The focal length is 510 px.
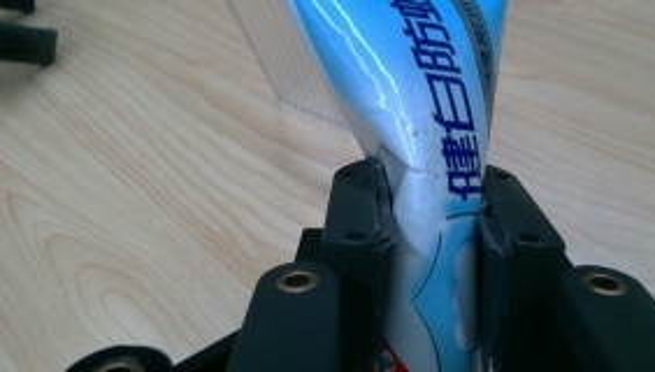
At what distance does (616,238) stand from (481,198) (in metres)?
0.159

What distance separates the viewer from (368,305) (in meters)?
0.077

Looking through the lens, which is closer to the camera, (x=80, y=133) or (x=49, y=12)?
(x=80, y=133)

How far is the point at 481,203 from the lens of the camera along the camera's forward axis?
0.087 m

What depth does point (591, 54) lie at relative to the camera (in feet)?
0.868

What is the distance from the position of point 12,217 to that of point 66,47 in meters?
0.135

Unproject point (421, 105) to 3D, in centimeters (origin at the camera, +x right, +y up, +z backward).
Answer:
(1.6, 1.4, -8.5)

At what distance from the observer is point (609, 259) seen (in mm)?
205

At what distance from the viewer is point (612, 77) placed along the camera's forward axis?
254 millimetres

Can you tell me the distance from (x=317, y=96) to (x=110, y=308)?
0.142 metres

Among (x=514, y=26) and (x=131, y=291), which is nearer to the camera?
(x=131, y=291)

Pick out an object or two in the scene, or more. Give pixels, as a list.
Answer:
- clear plastic box (268, 36)

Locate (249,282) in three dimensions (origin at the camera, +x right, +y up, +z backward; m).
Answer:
(-0.035, -0.045, -0.239)

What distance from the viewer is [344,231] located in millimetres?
78

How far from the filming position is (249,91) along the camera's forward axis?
12.00 inches

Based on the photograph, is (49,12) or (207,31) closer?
(207,31)

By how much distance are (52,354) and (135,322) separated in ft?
0.130

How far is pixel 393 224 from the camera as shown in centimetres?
8.5
